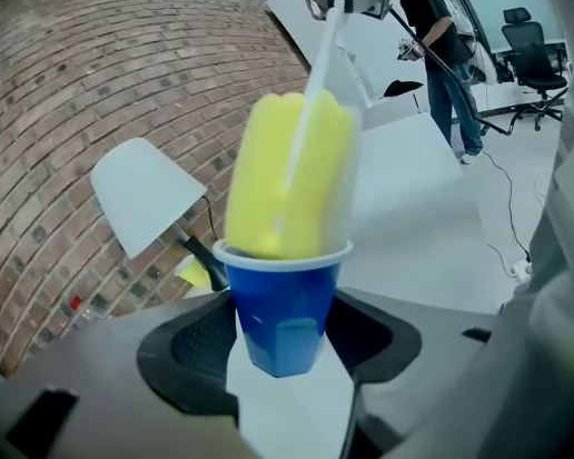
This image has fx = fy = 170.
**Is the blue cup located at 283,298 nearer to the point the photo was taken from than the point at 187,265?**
yes

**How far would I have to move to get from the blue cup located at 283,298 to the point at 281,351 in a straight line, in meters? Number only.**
0.039

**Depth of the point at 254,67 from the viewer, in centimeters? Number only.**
62.1

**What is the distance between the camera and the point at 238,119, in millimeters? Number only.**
578

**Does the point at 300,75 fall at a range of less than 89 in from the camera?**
yes

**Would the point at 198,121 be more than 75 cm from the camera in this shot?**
no

